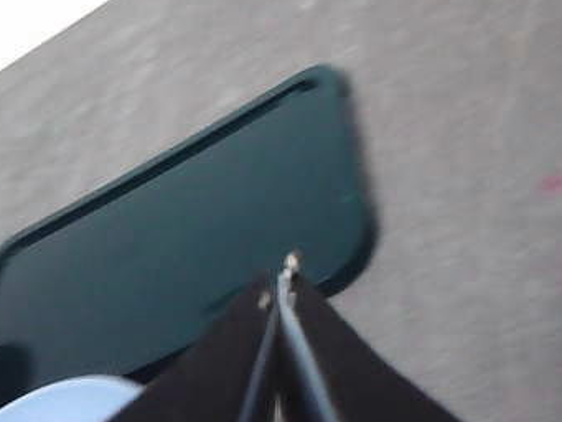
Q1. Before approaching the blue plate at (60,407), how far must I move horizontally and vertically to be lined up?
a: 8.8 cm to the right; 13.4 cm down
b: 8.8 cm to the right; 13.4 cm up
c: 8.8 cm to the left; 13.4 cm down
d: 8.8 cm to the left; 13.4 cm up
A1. c

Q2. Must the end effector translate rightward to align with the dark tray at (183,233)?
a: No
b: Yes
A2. a

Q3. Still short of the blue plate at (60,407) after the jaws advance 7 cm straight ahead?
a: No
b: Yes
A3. b

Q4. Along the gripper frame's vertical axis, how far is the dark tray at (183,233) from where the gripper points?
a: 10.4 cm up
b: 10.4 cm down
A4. b

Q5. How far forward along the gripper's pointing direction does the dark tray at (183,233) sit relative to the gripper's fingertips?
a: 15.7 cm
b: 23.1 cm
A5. b

